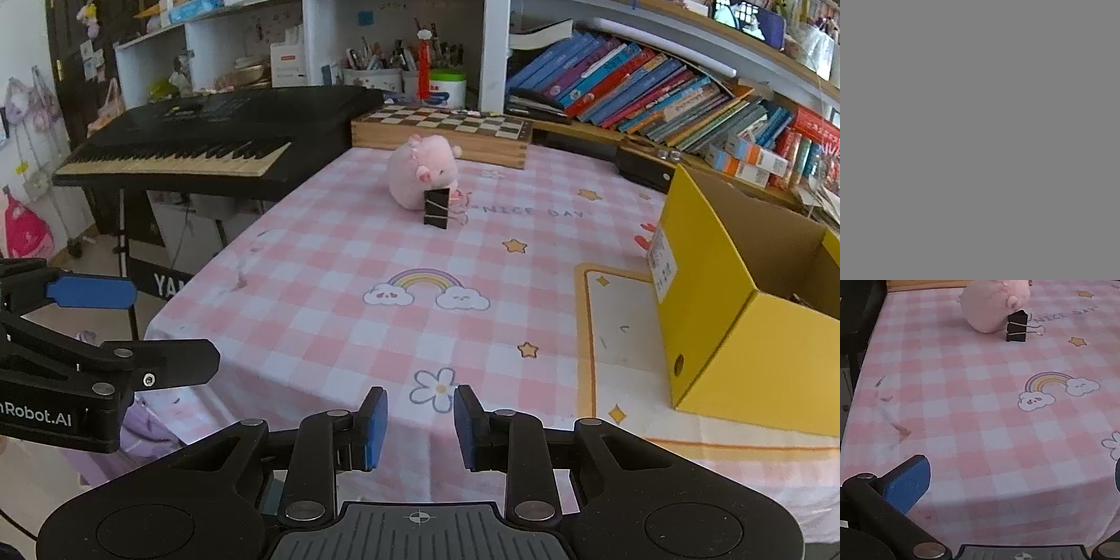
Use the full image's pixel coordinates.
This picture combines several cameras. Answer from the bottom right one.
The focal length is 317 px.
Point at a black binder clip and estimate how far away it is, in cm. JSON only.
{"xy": [1016, 326], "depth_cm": 42.6}
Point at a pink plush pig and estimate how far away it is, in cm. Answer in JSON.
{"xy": [996, 305], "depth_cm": 39.5}
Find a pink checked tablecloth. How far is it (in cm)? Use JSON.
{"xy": [990, 406], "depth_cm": 33.0}
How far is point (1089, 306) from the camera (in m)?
0.563
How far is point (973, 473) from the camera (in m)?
0.263
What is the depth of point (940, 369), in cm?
37.5
